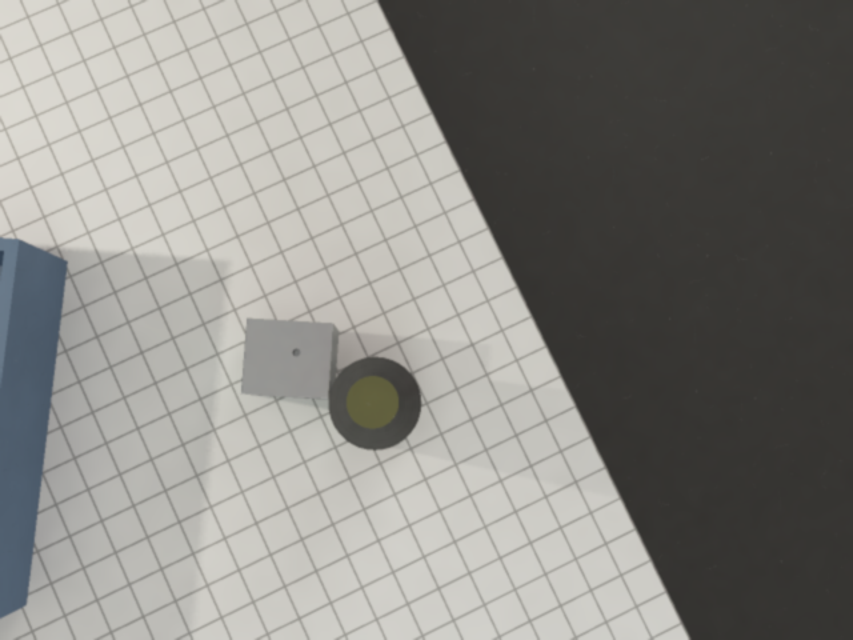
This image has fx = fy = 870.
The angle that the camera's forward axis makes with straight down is 6°.
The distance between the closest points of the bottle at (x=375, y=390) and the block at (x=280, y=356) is 0.2 inches.
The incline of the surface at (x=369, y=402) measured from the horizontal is 0°.
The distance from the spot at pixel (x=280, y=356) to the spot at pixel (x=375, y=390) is 5.4 inches.
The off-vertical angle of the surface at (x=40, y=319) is 0°.
